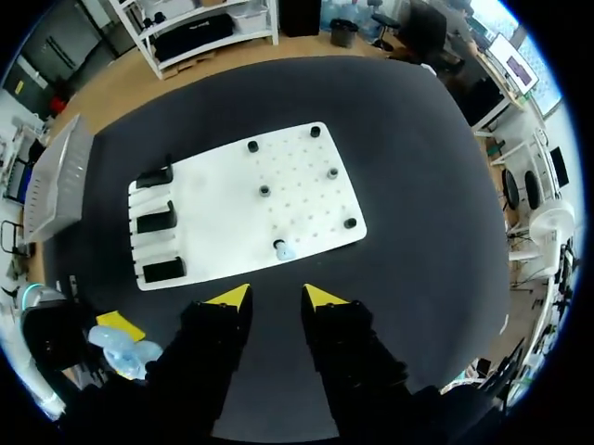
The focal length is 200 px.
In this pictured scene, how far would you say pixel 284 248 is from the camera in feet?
0.582

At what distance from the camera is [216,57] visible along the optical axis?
1270mm

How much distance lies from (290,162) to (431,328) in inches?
11.96

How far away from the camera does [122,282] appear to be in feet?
0.665

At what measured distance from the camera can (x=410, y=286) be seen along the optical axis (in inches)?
7.91

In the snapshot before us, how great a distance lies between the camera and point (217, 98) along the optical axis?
0.851ft

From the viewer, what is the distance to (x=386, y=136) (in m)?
0.240

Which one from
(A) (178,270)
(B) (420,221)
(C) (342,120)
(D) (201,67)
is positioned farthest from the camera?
(D) (201,67)

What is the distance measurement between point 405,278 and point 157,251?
312mm

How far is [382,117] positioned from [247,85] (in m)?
0.220

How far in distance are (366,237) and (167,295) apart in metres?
0.253

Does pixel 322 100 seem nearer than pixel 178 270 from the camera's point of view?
No

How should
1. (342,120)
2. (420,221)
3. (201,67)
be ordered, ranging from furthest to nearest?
1. (201,67)
2. (342,120)
3. (420,221)

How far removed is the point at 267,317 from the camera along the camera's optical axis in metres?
0.198

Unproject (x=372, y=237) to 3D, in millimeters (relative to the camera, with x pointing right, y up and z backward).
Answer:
(103, -25, -214)

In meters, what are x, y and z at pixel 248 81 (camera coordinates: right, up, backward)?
(-0.060, 0.225, -0.266)

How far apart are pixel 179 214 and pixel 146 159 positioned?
0.124 m

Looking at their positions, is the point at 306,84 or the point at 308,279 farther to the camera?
the point at 306,84

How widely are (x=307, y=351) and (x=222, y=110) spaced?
13.55 inches

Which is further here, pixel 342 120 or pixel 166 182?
pixel 342 120

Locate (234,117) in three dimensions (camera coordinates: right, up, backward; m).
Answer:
(-0.071, 0.142, -0.249)

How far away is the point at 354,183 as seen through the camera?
226 mm

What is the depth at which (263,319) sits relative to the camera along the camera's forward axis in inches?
7.77
